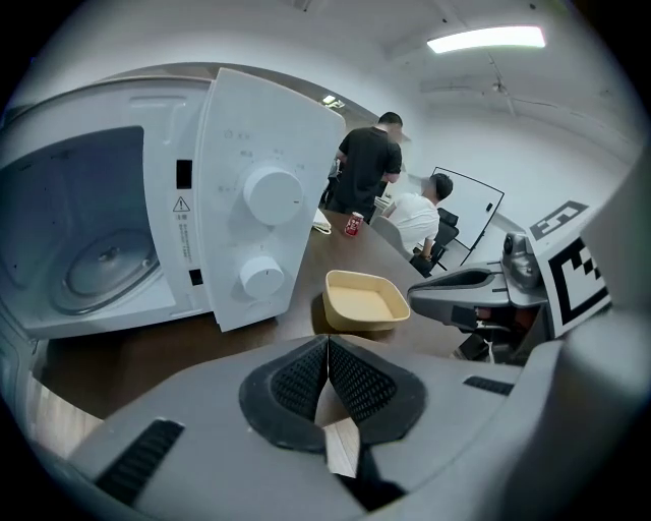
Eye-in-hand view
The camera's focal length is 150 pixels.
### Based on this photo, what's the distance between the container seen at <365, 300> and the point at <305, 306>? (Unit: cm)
Around 13.4 cm

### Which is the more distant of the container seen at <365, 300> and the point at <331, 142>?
The container seen at <365, 300>

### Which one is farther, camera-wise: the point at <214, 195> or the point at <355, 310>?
The point at <355, 310>

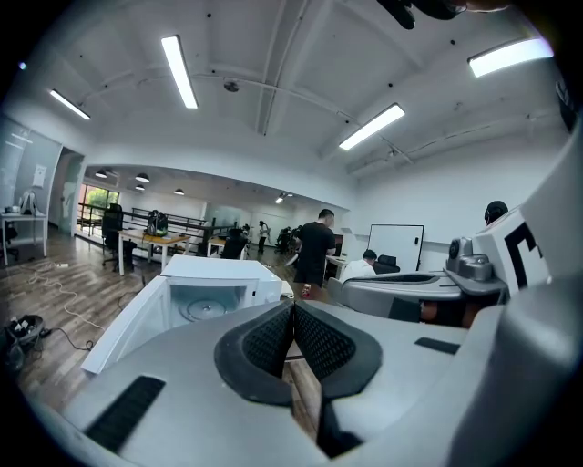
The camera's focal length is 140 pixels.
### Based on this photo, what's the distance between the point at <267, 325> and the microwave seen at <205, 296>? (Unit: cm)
Around 71.5 cm

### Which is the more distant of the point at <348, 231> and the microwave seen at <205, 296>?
The point at <348, 231>

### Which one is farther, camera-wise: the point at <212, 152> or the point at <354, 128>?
The point at <212, 152>

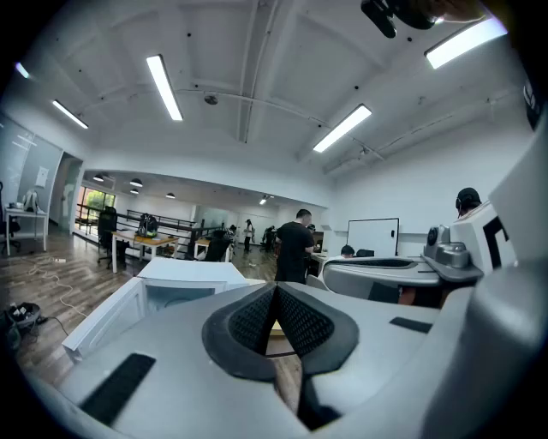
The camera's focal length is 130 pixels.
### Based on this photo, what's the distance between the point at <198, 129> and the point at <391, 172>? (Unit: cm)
Around 460.8 cm

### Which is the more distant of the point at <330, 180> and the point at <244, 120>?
The point at <330, 180>

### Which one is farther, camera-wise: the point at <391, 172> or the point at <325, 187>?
The point at <325, 187>

